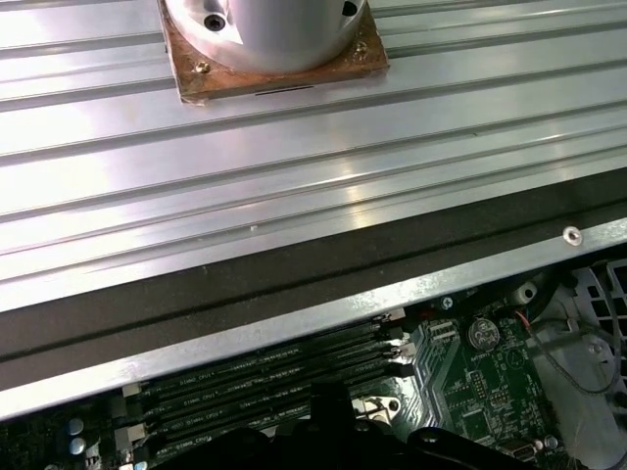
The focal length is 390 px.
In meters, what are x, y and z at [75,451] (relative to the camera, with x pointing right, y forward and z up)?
(-0.115, 0.185, -0.103)

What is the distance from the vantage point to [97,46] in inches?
10.90

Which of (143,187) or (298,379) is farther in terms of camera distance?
(143,187)

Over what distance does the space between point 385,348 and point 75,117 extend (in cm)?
25.3

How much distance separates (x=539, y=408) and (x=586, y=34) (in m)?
0.334

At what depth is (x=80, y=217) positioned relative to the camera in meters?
0.246

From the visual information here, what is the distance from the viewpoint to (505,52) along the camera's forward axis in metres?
0.331

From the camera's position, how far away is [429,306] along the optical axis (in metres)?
0.220

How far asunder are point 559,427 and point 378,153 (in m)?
0.214

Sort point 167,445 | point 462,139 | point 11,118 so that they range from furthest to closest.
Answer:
point 462,139 → point 11,118 → point 167,445

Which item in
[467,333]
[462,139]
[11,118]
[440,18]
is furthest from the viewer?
[440,18]

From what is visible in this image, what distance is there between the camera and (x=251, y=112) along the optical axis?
280mm

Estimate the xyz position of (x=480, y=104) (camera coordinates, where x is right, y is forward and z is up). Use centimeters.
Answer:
(13.6, 31.3, 11.1)

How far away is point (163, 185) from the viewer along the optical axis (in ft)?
0.849

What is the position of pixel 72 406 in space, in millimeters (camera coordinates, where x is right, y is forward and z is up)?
(-123, 195, -85)

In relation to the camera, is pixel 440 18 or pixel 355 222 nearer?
pixel 355 222

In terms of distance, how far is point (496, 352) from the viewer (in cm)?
23.9

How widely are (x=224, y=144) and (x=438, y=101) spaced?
0.563 feet

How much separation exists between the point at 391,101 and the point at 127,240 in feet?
0.711

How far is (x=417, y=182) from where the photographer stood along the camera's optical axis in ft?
0.948

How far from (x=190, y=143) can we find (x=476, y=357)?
0.768 ft

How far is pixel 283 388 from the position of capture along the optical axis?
21.3 centimetres

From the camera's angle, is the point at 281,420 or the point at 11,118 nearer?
the point at 281,420
